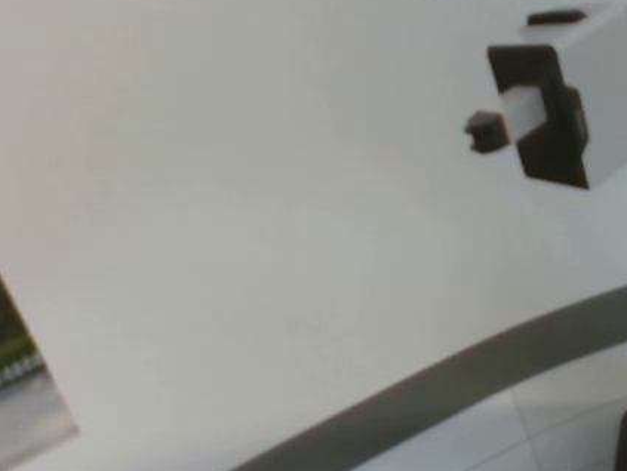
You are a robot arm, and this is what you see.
Query: The point at (254, 246) — depth? [inches] Leave out the unit.
Result: 4.0
Query: Is the separation between the point at (366, 159) and the camera under 8 inches?
Result: Yes.
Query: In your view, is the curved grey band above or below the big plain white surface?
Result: Below
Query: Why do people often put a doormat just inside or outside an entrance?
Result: It lets people wipe dirt and water off their shoes so the floor stays cleaner.
Query: Check whether the distance from the camera to the spot near (375, 424) exceeds 3 inches.
Result: Yes.
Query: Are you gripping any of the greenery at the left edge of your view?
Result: No, the greenery is off in the background and nothing is gripping it.
Query: What distance is the point at (426, 111) from the camera at? [inches] Leave out the unit.
Result: 4.0
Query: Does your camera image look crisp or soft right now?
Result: It looks soft and slightly blurry, with little fine detail.
